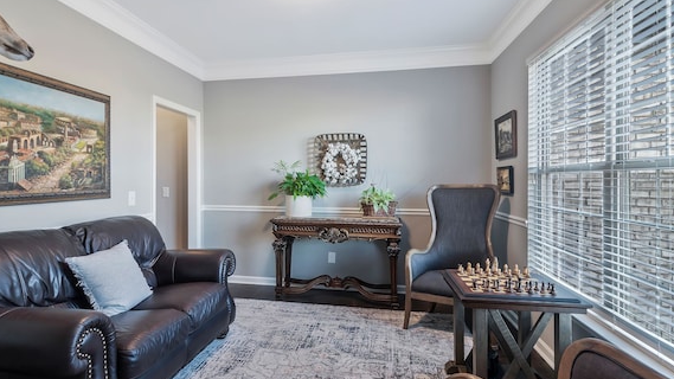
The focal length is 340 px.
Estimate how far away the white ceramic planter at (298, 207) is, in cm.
364.3
